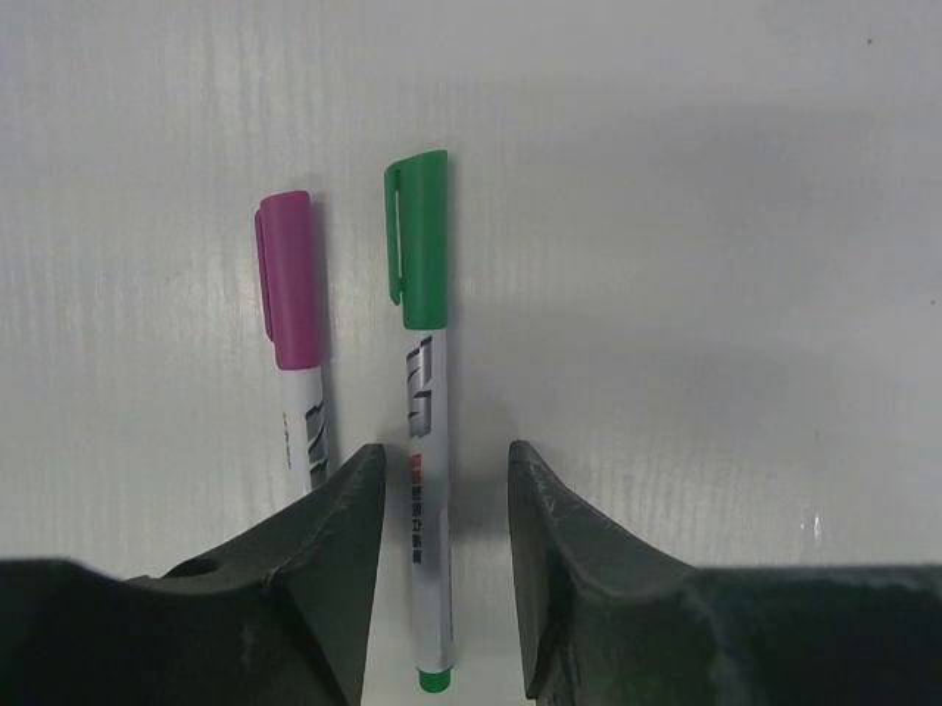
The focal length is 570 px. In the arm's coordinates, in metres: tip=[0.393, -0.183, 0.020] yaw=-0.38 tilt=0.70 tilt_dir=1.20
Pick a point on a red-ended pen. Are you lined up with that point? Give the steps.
Red-ended pen: at (283, 219)
Where the gripper would land if it went straight down: (446, 454)
Gap right in the picture ≈ -0.036 m
Gap up in the picture ≈ 0.059 m
Picture right, in the arm's axes = (cos(yaw), sin(yaw)) = (cos(-0.38), sin(-0.38)) = (0.929, -0.371)
Picture up, in the arm's axes = (-sin(yaw), cos(yaw)) = (0.371, 0.929)
Move = gap right · picture right + gap up · picture up = -0.036 · (0.929, -0.371) + 0.059 · (0.371, 0.929) = (-0.012, 0.068) m
Target = tip + move = (0.393, -0.183) + (-0.012, 0.068) = (0.381, -0.115) m
Distance to move = √((-0.012)² + 0.068²) = 0.069 m
Lined up (within 0.02 m)? 0.069 ≥ 0.02, so no
